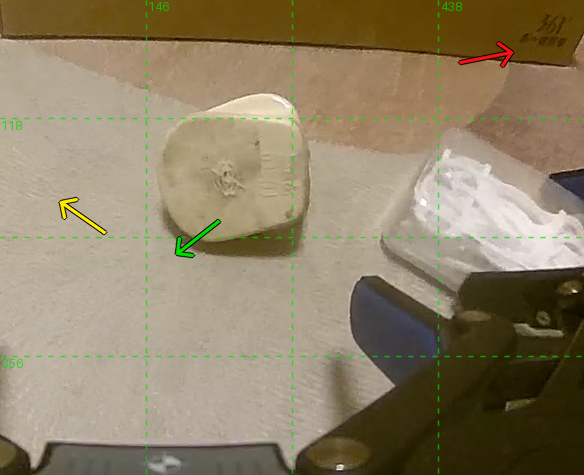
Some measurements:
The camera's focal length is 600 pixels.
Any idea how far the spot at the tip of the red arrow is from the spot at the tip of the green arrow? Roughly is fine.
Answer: My estimate is 24 cm.
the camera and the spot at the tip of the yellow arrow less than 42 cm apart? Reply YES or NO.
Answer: YES
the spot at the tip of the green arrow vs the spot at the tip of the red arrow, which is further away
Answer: It's the spot at the tip of the red arrow.
